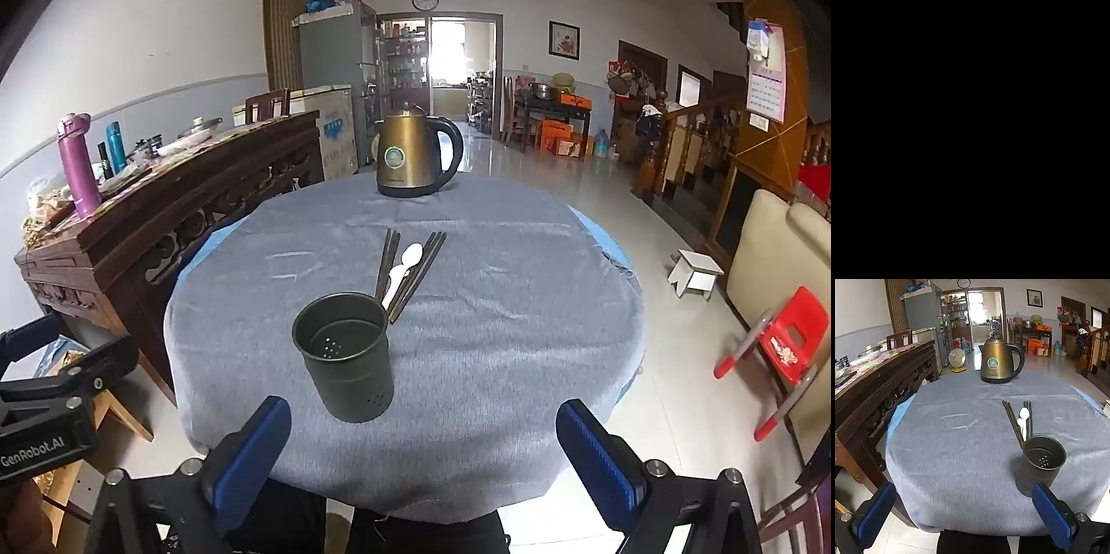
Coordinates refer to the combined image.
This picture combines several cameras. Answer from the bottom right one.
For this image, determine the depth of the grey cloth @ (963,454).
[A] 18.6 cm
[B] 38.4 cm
B
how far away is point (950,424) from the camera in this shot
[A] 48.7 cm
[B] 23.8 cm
A
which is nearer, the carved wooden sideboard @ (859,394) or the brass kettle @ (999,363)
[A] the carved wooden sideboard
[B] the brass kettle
A
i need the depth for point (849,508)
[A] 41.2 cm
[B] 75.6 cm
B
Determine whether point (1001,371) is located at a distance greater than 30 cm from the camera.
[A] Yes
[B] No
A
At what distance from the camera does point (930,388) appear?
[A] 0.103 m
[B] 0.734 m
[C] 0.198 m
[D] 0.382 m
B
